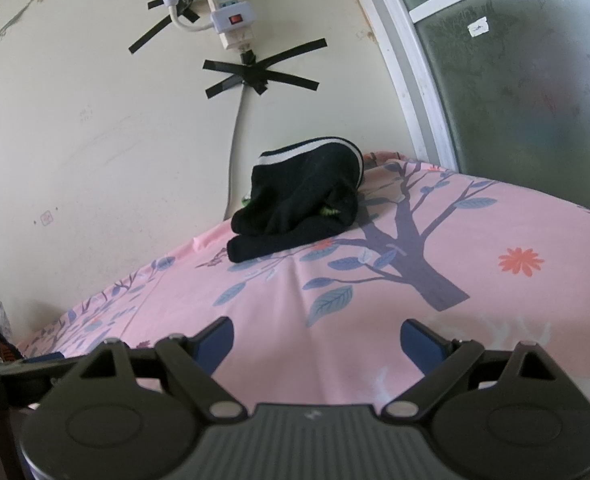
<question>From where the camera stands, is the spot at (218, 296) or the spot at (328, 23) closer?</question>
<answer>The spot at (218, 296)</answer>
<question>So how far away from us is the spot at (142, 285) in this picture?</question>
<answer>Approx. 50.1 cm</answer>
<question>Between the spot at (64, 304) and the spot at (488, 193), what's closest to the camera?</question>
<answer>The spot at (488, 193)</answer>
<question>Determine whether the spot at (320, 326) or the spot at (379, 448) is closer to the camera.</question>
<answer>The spot at (379, 448)</answer>
<question>The spot at (328, 23) from the spot at (142, 285), distance?</question>
<answer>Approx. 60.1 cm</answer>
